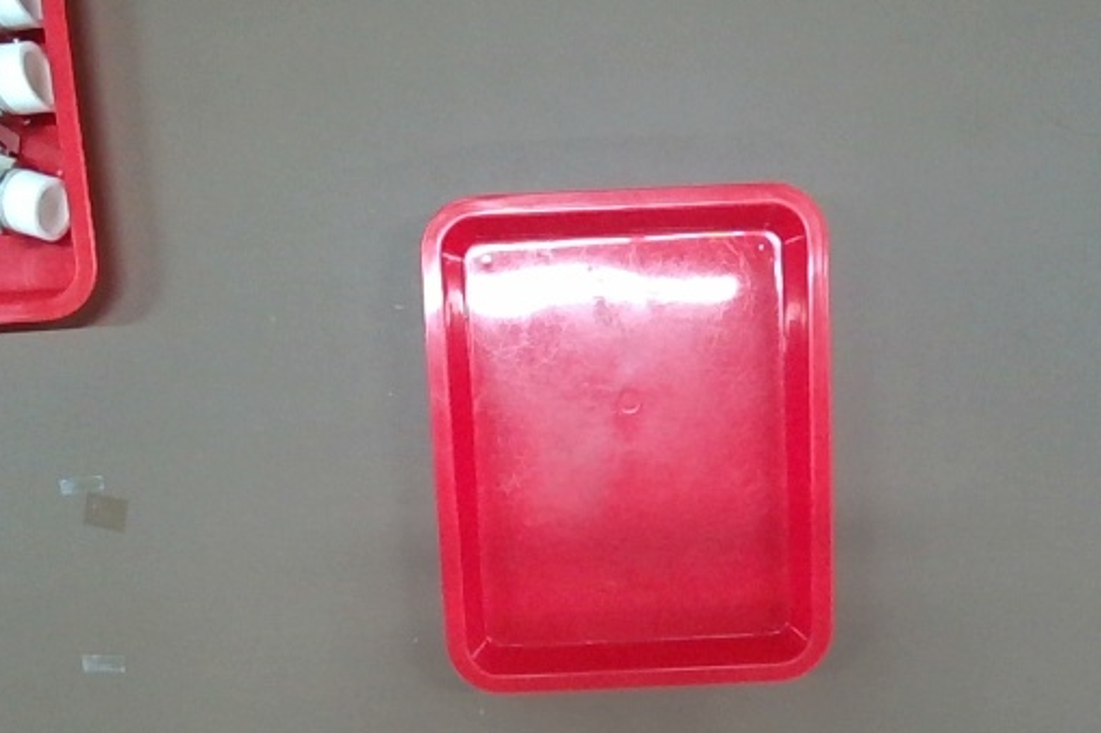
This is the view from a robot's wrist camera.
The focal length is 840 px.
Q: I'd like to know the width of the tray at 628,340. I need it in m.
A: 0.258 metres
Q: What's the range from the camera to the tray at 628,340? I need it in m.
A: 0.573 metres
